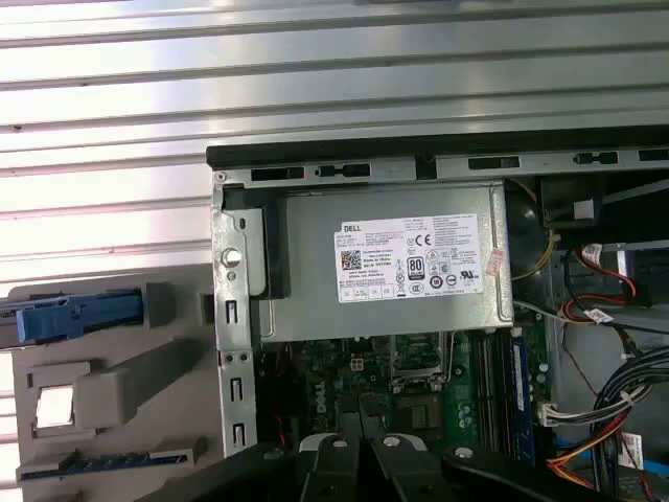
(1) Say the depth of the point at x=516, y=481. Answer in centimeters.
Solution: about 9.3 cm
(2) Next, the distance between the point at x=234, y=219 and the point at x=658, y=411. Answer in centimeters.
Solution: about 42.1 cm
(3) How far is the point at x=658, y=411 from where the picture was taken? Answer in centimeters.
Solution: about 37.8 cm
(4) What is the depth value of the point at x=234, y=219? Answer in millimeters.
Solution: about 207 mm
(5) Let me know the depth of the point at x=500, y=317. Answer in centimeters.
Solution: about 22.1 cm
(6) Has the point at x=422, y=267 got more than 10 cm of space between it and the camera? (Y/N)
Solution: Y
